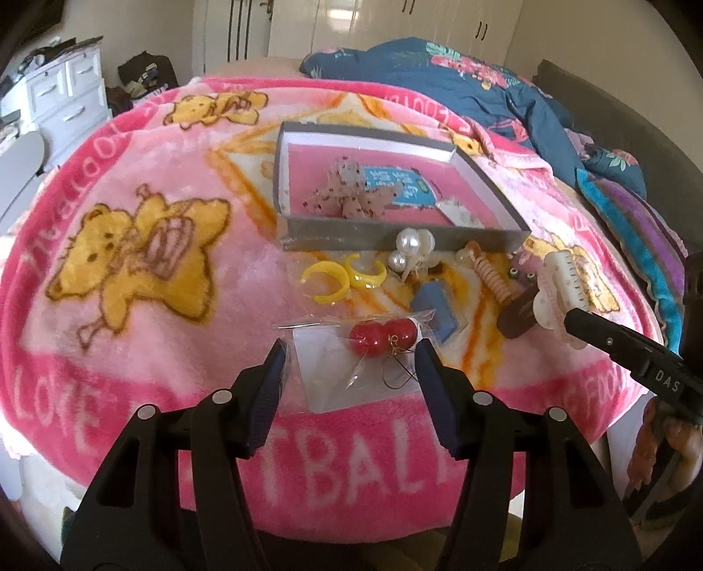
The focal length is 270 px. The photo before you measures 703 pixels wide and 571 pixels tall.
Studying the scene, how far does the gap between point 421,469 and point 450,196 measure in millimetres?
338

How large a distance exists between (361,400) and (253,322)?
0.107 metres

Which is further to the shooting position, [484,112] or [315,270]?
[484,112]

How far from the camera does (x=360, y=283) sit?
8.38 inches

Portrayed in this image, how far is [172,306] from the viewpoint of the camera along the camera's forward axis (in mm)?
168

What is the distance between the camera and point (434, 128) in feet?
1.624

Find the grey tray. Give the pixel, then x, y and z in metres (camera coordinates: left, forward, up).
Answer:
(396,237), at (-0.041, 0.243, 0.038)

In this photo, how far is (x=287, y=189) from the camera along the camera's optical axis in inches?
11.50

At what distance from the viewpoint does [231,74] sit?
0.767 m

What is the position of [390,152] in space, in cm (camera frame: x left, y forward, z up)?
(-6.5, 40.6, 20.9)

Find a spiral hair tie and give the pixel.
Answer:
(490, 275)

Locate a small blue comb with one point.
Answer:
(439, 309)

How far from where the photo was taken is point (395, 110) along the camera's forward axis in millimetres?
513

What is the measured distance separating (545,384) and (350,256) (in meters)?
0.222

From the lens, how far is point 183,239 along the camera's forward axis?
21.7 centimetres

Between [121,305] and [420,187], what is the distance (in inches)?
14.39

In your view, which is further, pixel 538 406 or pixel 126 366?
pixel 538 406

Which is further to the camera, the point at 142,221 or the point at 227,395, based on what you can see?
the point at 142,221

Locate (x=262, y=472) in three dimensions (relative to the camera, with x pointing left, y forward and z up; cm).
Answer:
(5.2, 12.3, -11.2)

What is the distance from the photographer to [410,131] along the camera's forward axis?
1.578 ft
